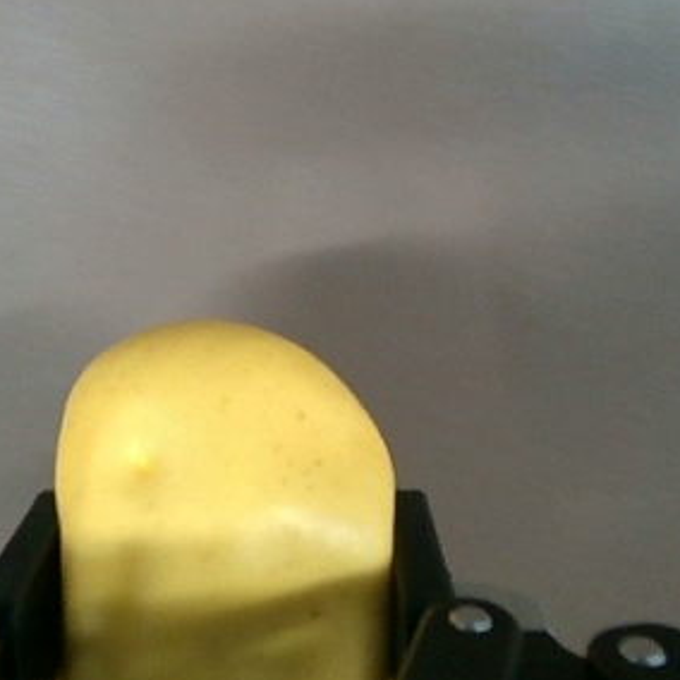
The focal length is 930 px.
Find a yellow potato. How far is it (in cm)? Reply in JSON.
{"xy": [221, 475], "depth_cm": 13.3}
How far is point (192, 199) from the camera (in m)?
0.210
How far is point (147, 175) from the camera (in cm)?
21.0
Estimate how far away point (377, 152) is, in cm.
21.1
